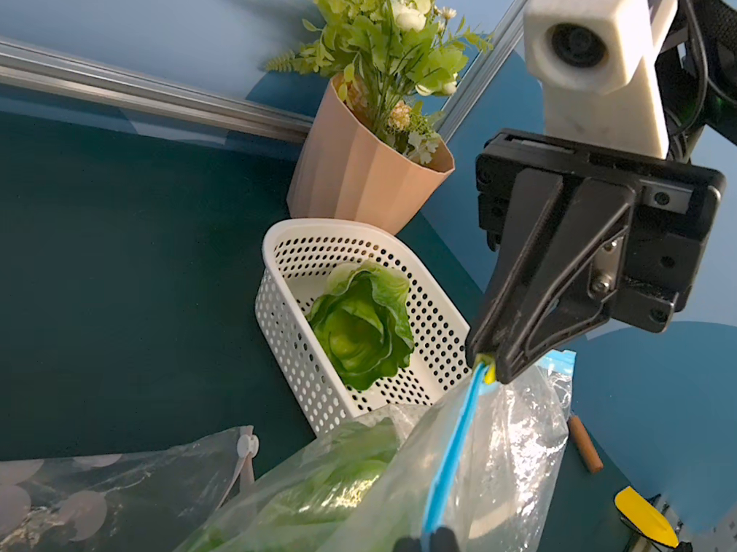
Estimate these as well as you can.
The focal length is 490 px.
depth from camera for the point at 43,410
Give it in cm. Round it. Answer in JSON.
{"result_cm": 37}
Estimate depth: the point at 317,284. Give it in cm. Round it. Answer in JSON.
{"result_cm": 60}
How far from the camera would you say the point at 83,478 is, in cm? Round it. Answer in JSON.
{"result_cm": 34}
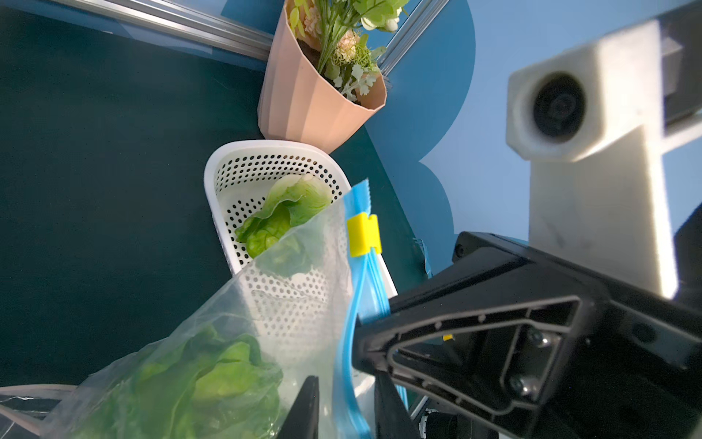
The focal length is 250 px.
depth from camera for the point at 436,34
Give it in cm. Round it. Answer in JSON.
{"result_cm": 55}
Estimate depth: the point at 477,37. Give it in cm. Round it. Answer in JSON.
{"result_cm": 51}
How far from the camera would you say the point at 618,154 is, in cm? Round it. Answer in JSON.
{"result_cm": 8}
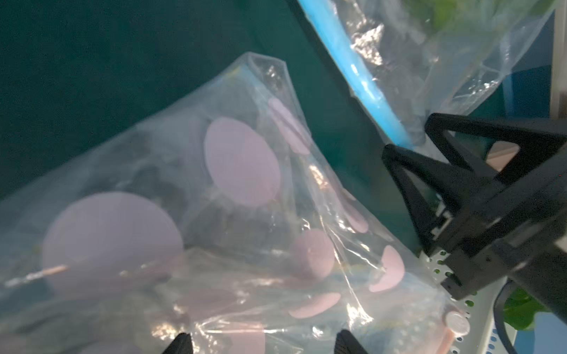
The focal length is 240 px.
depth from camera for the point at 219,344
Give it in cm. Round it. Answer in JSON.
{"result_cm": 11}
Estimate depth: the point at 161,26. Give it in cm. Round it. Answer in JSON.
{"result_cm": 11}
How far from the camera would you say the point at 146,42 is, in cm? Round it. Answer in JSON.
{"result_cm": 10}
